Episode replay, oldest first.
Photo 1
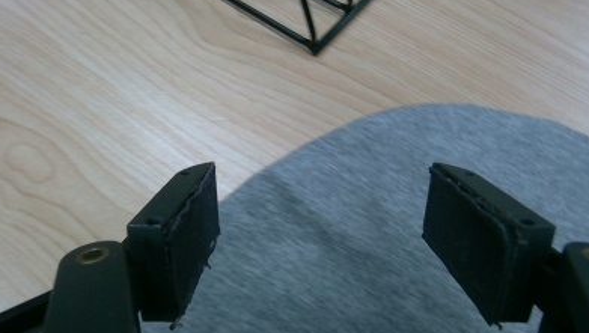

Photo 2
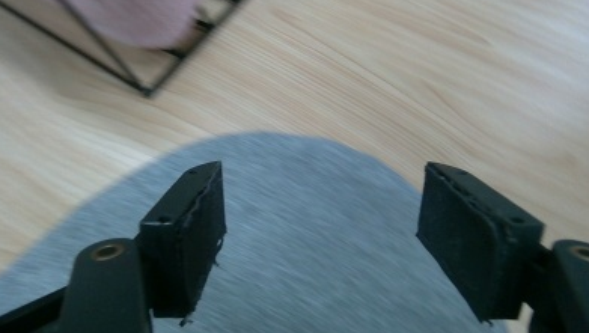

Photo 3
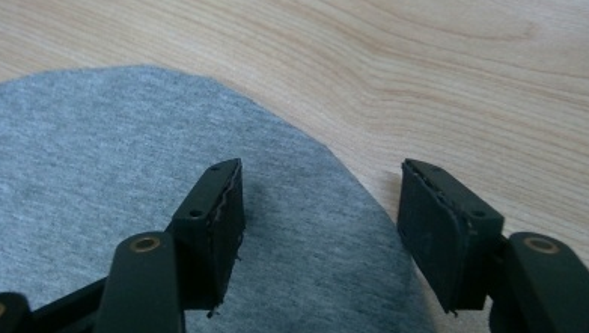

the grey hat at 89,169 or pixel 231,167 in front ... Pixel 231,167
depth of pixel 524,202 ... 0.11 meters
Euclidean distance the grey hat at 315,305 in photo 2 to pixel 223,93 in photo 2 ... 0.13 meters
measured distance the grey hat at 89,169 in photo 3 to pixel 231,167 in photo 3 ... 0.06 meters
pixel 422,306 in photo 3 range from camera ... 0.10 meters
